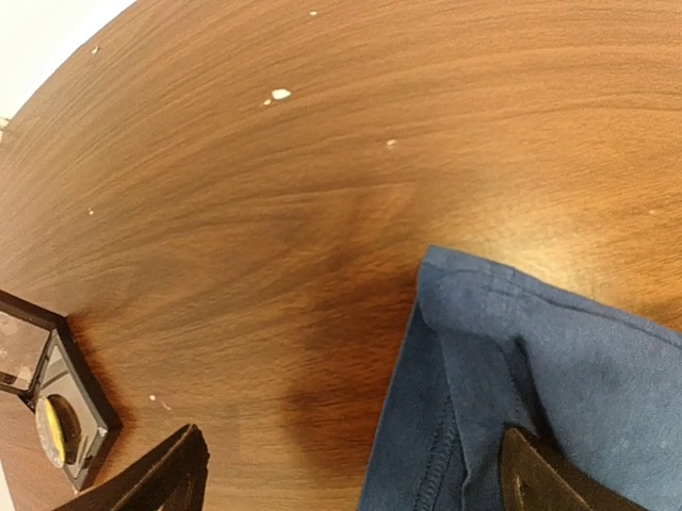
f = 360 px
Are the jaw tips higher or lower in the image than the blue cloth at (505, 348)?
lower
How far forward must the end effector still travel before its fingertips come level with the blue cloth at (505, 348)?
0.016 metres
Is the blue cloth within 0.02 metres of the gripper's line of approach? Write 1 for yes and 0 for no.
0
